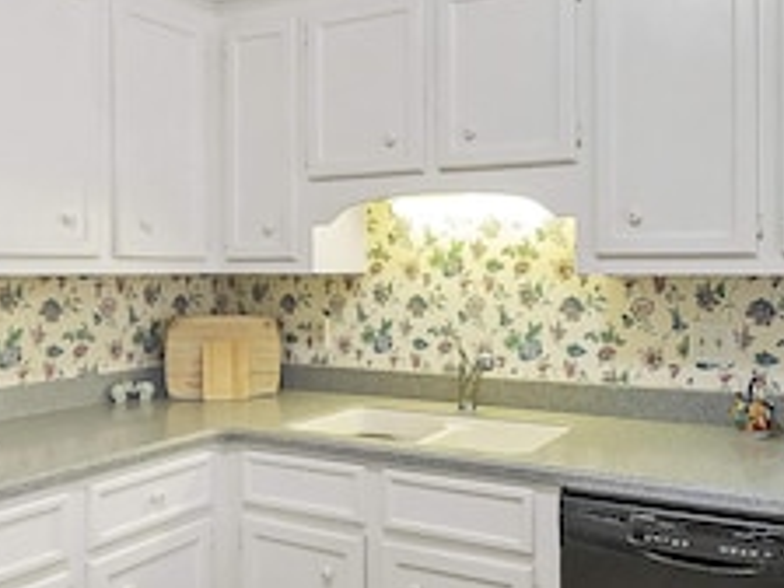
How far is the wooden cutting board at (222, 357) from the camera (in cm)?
293.4
